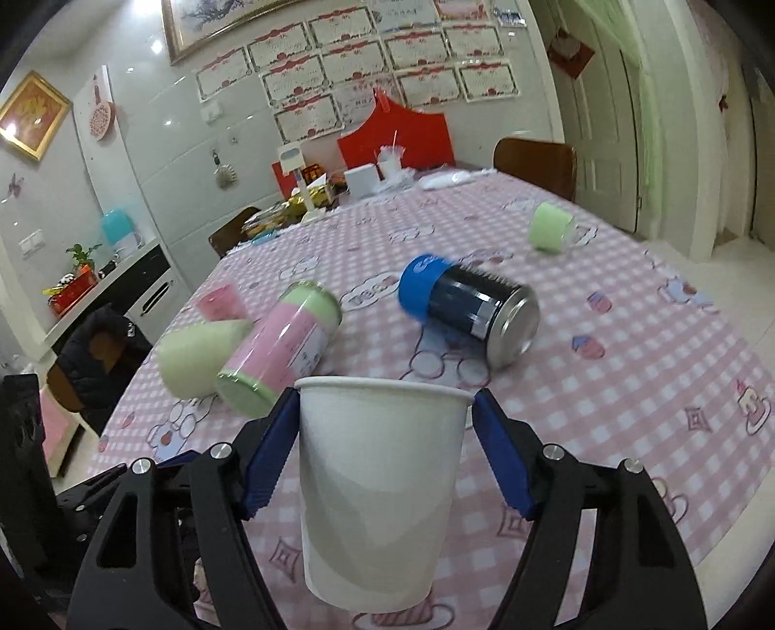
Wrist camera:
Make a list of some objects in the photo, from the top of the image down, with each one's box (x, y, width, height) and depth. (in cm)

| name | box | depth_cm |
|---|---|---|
| framed certificate | [261, 55, 68, 51] | 94.2 |
| framed certificate | [458, 60, 61, 42] | 97.3 |
| framed certificate | [396, 66, 65, 41] | 99.8 |
| framed certificate | [274, 94, 69, 49] | 105.0 |
| brown wooden chair | [493, 138, 84, 64] | 64.5 |
| brown wooden chair | [209, 206, 50, 52] | 89.0 |
| blue and black can | [398, 253, 142, 116] | 18.8 |
| pink and green can | [216, 281, 126, 137] | 23.6 |
| pink plastic cup | [196, 284, 54, 37] | 35.4 |
| pale green cup | [157, 320, 96, 79] | 25.4 |

